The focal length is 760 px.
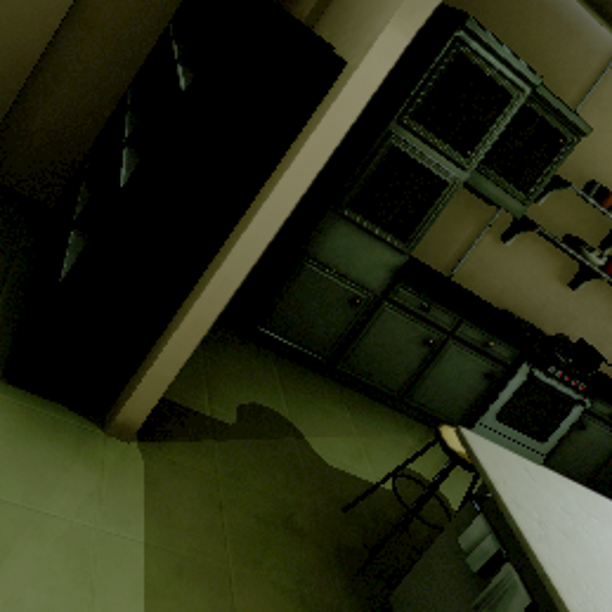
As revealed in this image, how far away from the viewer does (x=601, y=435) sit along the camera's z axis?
217 inches

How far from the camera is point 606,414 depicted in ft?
17.8

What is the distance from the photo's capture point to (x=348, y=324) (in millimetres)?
4662

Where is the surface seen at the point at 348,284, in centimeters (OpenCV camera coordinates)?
(29, -13, 453)

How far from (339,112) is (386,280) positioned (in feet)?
6.77

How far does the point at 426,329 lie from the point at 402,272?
47 cm

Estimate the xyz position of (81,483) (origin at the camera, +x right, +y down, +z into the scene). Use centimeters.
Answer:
(-74, 60, 276)

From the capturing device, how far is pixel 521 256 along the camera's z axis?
526cm

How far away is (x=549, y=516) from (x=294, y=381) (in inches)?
80.8

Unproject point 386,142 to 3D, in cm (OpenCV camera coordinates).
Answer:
(47, -91, 415)

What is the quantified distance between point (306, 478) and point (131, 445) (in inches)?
36.0

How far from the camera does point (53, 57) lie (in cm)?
417

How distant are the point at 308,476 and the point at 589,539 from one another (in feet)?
4.57

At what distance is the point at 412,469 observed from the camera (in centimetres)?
443

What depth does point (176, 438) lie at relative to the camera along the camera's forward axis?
3.31m

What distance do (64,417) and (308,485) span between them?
3.82ft

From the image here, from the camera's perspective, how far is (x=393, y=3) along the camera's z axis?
8.37ft

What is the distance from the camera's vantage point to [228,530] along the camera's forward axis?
9.81ft
